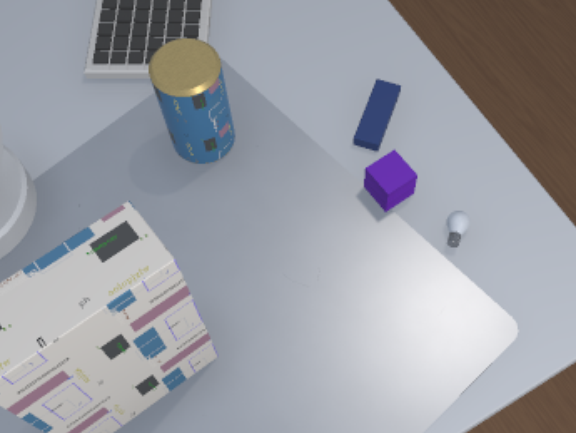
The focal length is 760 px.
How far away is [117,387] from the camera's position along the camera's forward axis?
2.001ft

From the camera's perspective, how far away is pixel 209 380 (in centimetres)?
69.7

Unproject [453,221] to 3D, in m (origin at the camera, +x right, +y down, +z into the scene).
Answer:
(0.162, 0.005, 0.741)

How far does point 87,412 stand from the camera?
60.9cm

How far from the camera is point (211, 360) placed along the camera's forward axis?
0.702 meters

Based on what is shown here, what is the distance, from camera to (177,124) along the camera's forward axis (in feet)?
2.442

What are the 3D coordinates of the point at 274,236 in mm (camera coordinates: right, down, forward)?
(-13, 21, 763)

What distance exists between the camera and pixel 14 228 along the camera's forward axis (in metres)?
0.751

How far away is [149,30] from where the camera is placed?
34.25 inches

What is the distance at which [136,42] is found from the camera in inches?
33.98

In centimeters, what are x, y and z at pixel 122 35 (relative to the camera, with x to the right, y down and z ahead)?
(-18.1, -19.7, 87.1)

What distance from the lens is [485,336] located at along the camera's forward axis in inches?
27.65
